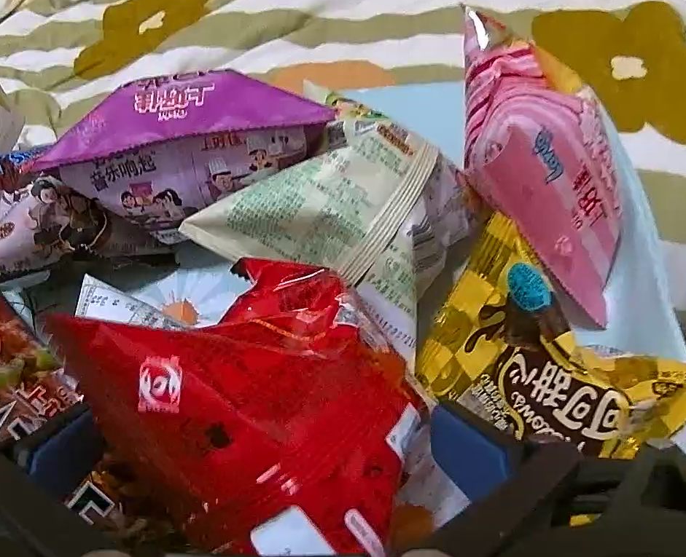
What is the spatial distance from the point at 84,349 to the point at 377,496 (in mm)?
73

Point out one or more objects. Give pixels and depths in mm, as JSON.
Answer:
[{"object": "red packet", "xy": [249, 406], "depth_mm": 111}]

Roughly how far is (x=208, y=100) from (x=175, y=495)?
0.18 metres

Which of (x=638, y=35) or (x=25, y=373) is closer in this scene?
(x=25, y=373)

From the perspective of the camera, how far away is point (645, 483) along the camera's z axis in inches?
2.90

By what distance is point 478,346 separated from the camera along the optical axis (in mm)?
213

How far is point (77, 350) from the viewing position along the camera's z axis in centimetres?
10.3

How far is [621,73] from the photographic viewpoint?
575 millimetres

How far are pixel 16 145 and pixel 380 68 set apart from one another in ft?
1.42

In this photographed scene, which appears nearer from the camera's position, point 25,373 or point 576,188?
point 25,373

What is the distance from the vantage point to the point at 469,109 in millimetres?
235

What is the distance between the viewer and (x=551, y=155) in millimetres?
193

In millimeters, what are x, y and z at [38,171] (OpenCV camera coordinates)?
(-150, -55, 237)

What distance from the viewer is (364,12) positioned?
702mm

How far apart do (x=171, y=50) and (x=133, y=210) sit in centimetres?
52.0

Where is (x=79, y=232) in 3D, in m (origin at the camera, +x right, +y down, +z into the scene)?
(-0.130, -0.023, 0.249)

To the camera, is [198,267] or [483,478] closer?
[483,478]

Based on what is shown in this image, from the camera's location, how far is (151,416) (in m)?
0.11
